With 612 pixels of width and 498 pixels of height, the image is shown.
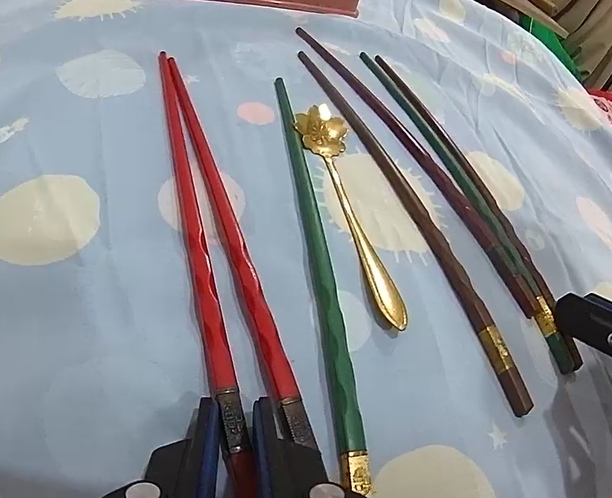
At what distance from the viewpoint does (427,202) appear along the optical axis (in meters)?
0.21

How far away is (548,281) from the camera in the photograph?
21.0 centimetres

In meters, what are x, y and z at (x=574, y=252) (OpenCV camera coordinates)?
(0.168, -0.003, 0.234)

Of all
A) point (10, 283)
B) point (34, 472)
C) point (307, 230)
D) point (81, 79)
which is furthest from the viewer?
point (81, 79)

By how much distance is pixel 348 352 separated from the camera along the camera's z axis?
5.71 inches

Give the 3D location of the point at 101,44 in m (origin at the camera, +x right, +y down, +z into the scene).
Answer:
(-0.116, -0.127, 0.220)

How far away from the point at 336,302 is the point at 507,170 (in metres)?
0.18

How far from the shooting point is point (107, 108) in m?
0.19

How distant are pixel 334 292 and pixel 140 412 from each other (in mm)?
80

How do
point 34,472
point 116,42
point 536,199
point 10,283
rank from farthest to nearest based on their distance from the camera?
point 536,199
point 116,42
point 10,283
point 34,472

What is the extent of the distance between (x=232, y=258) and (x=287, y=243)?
24mm

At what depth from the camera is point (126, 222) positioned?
0.15 meters

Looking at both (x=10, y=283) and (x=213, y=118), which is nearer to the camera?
(x=10, y=283)

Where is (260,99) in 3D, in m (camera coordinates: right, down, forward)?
(-0.022, -0.080, 0.223)

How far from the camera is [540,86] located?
0.38 meters

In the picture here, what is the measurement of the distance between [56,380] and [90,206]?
0.07 metres

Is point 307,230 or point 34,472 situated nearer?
point 34,472

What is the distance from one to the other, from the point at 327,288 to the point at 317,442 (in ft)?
0.18

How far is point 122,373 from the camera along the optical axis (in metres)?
0.12

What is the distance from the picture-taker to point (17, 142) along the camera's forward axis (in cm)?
15.8

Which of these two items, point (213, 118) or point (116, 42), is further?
point (116, 42)

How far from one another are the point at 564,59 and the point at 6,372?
4.255 feet

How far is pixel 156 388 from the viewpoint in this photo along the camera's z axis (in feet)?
0.39
